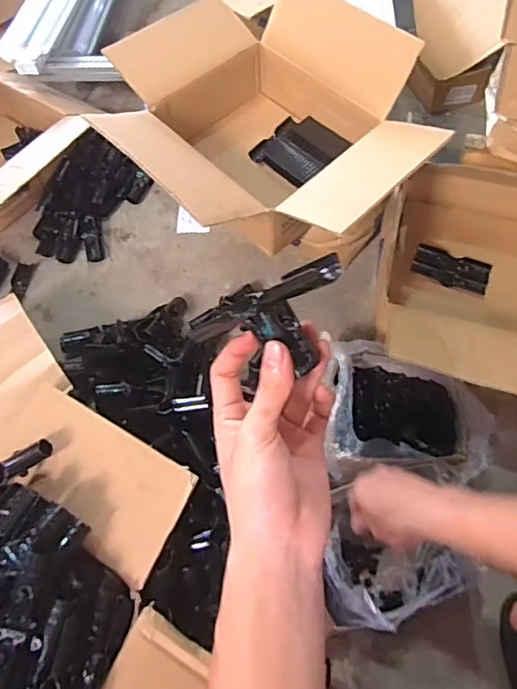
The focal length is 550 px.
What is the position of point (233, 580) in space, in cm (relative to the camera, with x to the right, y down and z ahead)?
(-1.5, 13.4, 36.3)

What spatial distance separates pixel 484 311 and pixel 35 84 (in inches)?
43.64

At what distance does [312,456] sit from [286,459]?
0.05 meters

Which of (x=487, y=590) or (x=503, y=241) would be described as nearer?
(x=487, y=590)

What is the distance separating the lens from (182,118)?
943 mm

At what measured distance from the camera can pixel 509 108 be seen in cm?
82.3

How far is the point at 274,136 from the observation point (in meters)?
1.01

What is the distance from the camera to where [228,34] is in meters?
0.93

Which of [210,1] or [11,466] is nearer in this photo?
[11,466]

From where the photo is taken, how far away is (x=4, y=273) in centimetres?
105.4

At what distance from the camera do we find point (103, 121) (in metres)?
0.77

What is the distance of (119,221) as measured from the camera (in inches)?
43.85

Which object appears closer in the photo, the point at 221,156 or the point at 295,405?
the point at 295,405

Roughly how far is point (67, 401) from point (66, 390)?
0.03 m

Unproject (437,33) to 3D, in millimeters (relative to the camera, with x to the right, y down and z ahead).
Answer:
(433, -748, 1196)

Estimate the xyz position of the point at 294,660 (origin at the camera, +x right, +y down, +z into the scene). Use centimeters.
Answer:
(2.0, 17.1, 35.3)

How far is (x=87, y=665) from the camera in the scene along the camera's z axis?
2.135ft

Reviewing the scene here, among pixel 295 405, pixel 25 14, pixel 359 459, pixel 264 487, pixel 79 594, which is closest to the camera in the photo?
pixel 264 487

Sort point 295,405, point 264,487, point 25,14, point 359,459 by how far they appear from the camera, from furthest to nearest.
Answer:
point 25,14
point 359,459
point 295,405
point 264,487

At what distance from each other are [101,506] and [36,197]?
2.277 feet

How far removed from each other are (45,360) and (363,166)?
0.55 metres

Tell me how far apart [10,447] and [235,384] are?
0.46 metres

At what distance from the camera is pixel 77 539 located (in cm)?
68.8
